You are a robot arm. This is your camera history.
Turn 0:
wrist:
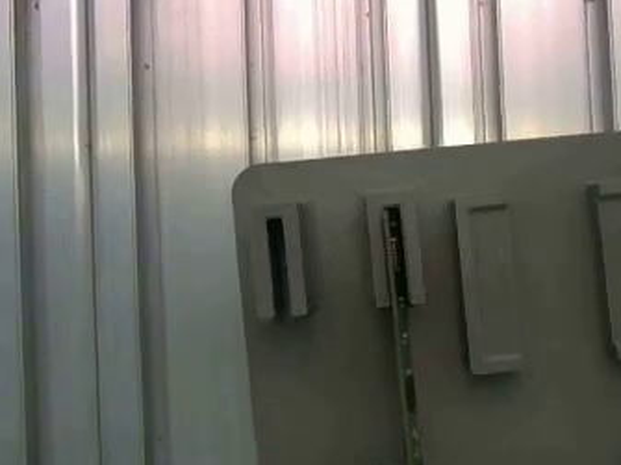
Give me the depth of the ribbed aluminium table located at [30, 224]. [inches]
10.4 inches.
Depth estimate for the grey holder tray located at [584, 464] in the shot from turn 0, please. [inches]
9.4 inches.
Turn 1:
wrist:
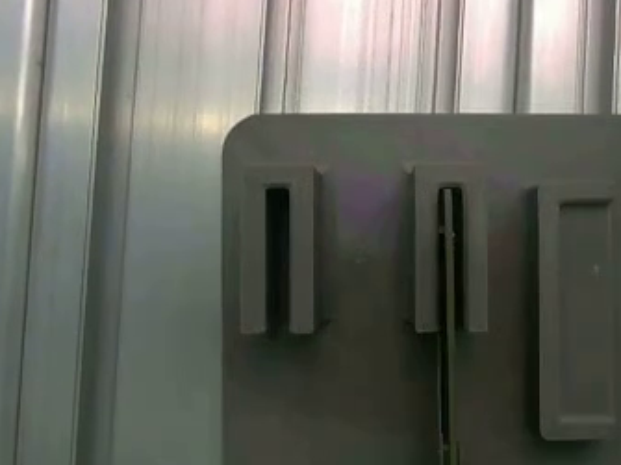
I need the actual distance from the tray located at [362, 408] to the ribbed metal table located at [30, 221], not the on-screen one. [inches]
3.7 inches.
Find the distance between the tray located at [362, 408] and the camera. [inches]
6.9 inches.
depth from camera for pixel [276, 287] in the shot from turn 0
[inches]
9.5 inches.
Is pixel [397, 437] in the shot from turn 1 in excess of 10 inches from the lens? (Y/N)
N.
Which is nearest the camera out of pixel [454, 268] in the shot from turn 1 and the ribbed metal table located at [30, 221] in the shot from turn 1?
Pixel [454, 268] in the shot from turn 1.
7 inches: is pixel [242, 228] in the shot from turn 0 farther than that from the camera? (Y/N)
Y.
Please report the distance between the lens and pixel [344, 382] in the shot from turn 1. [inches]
6.9 inches.
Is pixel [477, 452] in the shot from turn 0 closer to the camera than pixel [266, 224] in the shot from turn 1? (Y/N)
N.
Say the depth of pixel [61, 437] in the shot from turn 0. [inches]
10.3 inches.
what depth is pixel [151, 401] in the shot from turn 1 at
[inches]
7.3 inches.
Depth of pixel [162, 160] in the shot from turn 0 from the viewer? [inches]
10.2 inches.
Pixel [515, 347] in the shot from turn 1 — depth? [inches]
6.7 inches.
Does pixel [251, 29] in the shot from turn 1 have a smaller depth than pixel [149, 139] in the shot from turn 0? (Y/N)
Y.
